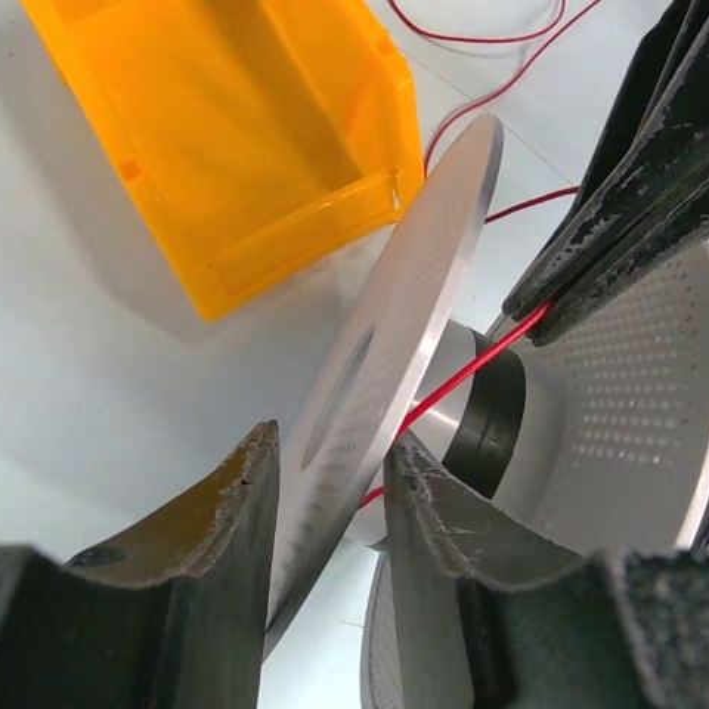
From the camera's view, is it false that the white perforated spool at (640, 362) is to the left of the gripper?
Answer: yes
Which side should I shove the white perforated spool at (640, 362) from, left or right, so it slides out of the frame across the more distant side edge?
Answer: right
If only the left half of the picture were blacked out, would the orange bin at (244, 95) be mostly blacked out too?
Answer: yes
